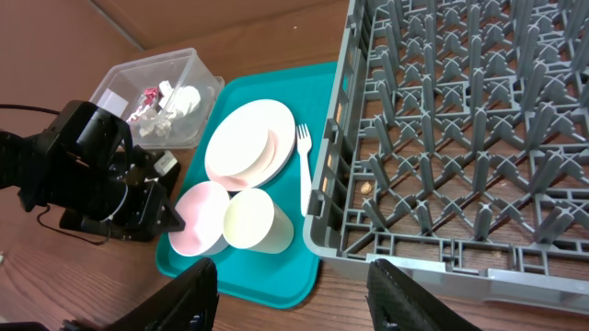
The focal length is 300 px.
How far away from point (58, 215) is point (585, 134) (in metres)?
1.014

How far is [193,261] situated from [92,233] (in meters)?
0.316

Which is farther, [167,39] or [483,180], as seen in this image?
[167,39]

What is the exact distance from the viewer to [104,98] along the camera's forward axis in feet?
2.456

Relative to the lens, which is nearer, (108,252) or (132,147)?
(132,147)

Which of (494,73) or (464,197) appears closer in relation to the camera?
(464,197)

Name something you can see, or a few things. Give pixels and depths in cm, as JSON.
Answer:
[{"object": "dish rack", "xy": [479, 119], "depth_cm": 30.4}, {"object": "serving tray", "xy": [267, 275], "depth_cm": 41.6}]

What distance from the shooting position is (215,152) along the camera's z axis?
52.3cm

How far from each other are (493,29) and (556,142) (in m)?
0.182

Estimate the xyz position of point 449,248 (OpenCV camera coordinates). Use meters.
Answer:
(0.176, 0.094, 0.330)

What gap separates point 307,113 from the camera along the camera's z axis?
52.4cm

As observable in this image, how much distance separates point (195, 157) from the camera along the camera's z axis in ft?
1.926

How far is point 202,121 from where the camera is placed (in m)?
0.634

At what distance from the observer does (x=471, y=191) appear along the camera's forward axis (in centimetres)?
33.5

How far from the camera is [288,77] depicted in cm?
58.7

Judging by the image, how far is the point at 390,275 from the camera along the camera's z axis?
7.8 cm

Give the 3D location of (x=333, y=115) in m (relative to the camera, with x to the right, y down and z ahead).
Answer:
(0.052, -0.060, 0.369)

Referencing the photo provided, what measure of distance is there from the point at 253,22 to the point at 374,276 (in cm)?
79.1
